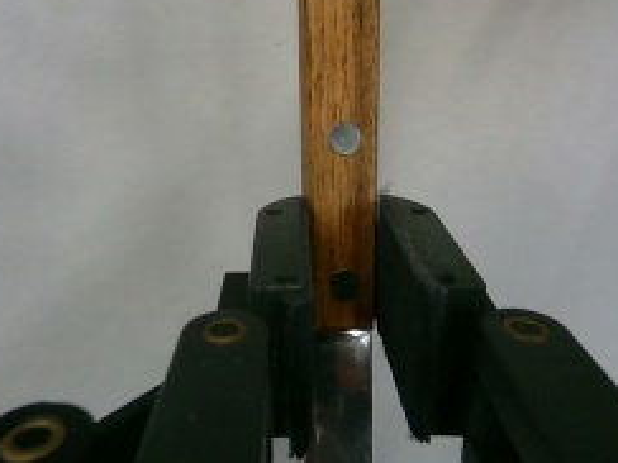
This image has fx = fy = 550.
- Tell me the distance from the viewpoint to pixel (505, 193).
- About 166 mm
- Estimate the real-world distance between the wooden-handled steel knife near (338, 130) and pixel (490, 335).
- About 38 mm
- Depth of pixel (424, 56) from the viewer?
- About 171 mm
- What's the extra depth of pixel (611, 3) beyond the wooden-handled steel knife near (338, 130)?
- About 104 mm
- Relative to the camera, is pixel (229, 24) farther off than pixel (414, 304)? Reply YES or NO.
- YES
- Guess how far pixel (490, 335) is from the lens.
- About 68 mm
- How far does the camera sit from pixel (371, 16)?
- About 84 mm
